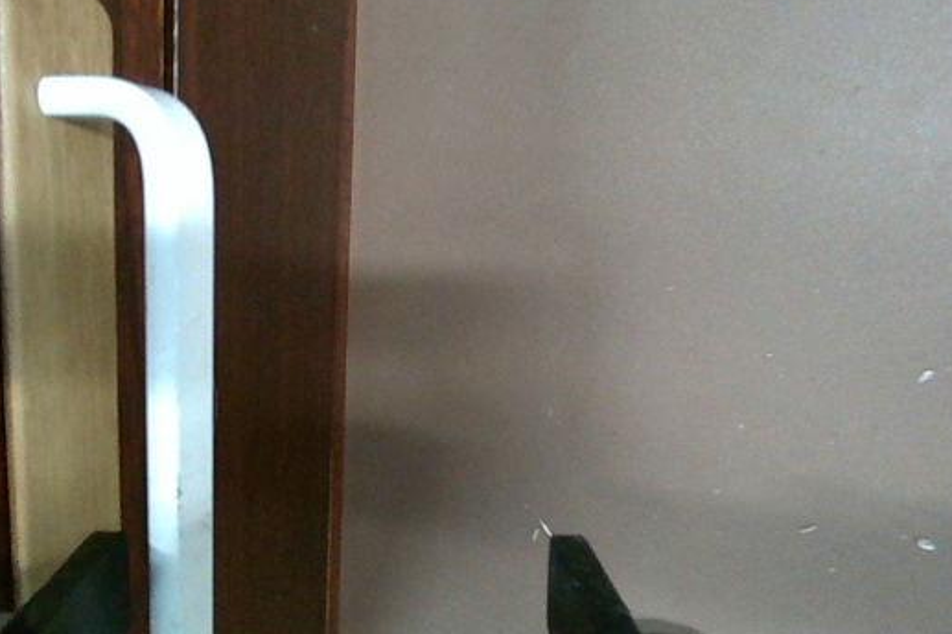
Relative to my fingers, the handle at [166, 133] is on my left.
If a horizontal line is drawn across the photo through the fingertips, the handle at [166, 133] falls above it.
